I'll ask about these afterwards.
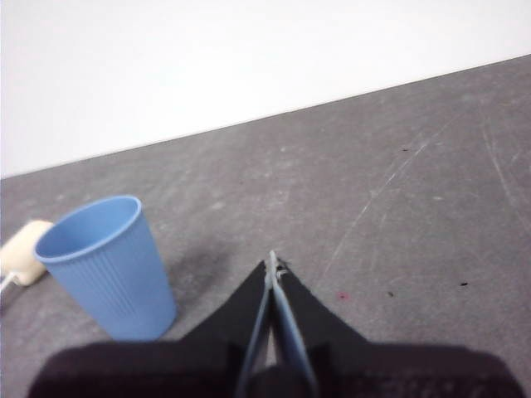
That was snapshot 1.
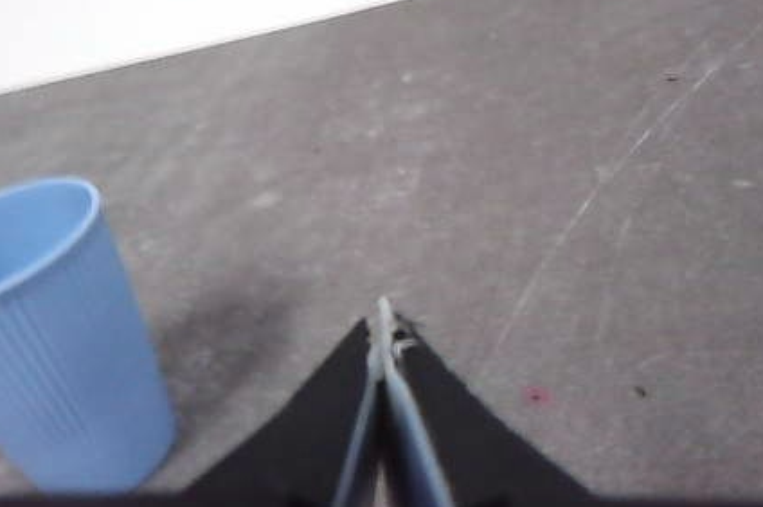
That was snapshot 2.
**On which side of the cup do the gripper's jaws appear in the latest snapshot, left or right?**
right

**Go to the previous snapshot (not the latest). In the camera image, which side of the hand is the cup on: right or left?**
left

